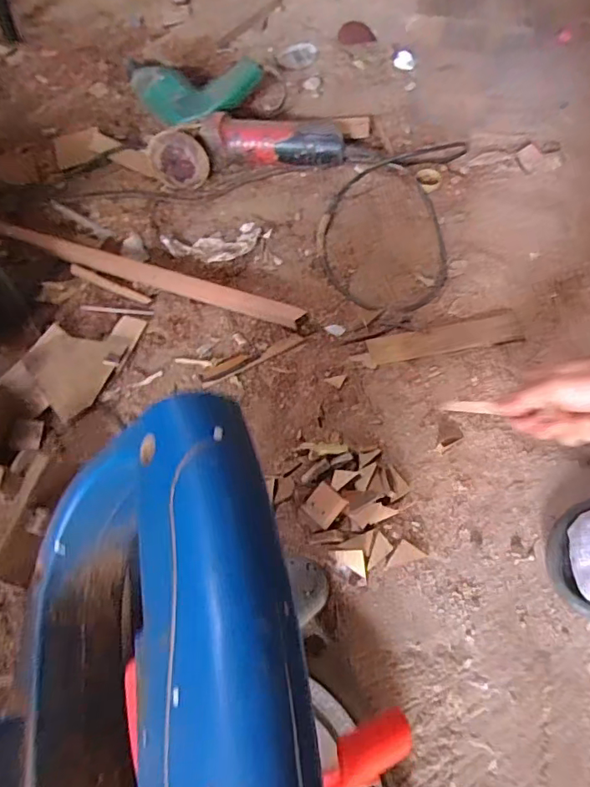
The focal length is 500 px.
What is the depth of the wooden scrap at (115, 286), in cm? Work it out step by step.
Endpoints: (69, 268), (150, 303)
Physical span: about 11.8 cm
Span in the image = sqrt((150 - 69)^2 + (303 - 268)^2) = 88 px
Distance = focal length * physical span / span in the image = 500 * 11.8 / 88 = 67.0 cm
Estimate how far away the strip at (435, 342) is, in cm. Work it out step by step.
Endpoints: (368, 356), (519, 324)
Physical span: about 18.9 cm
Span in the image = sqrt((519 - 368)^2 + (356 - 324)^2) = 154 px
Distance = focal length * physical span / span in the image = 500 * 18.9 / 154 = 61.4 cm
